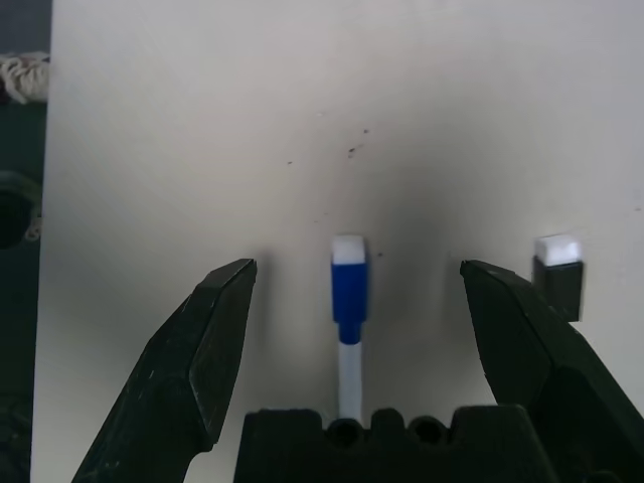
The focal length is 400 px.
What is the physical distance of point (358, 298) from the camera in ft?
0.46

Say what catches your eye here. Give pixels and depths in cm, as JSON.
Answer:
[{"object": "blue-capped pen", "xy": [349, 311], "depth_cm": 14.3}]

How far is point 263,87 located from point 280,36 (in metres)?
0.01

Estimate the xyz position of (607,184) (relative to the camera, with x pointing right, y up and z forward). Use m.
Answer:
(0.094, 0.017, 0.127)

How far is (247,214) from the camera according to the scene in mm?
134

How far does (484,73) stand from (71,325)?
170 mm

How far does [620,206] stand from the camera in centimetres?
13.0

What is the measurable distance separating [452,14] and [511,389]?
0.10m

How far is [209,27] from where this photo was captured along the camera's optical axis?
11.2 cm

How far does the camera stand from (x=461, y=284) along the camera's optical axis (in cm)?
14.3

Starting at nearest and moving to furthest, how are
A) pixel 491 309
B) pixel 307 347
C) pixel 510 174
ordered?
pixel 491 309, pixel 510 174, pixel 307 347

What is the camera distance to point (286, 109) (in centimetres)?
12.0

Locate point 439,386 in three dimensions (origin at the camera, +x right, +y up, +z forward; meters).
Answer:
(0.050, -0.061, 0.161)

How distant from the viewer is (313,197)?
0.13m

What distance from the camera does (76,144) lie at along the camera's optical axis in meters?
0.12

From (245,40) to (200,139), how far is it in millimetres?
32

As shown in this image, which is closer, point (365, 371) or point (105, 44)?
point (105, 44)

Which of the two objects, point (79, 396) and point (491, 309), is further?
point (79, 396)
